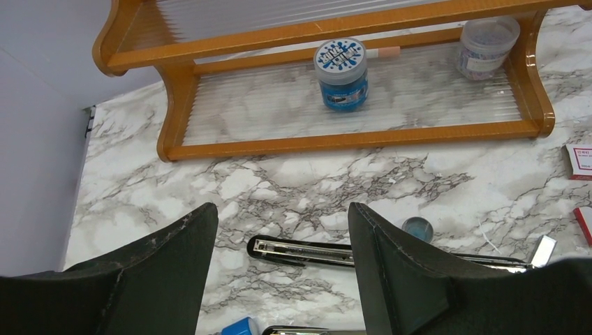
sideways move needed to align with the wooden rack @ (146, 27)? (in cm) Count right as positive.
-19.3
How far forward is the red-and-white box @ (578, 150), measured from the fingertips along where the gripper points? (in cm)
14.5
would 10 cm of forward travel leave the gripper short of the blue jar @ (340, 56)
Yes.
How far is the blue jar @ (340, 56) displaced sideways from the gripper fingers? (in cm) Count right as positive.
6.0
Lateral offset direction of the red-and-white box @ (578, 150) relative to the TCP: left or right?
right
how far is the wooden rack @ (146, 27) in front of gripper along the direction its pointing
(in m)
0.324
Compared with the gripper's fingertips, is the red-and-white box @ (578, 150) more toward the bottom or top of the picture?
Top.
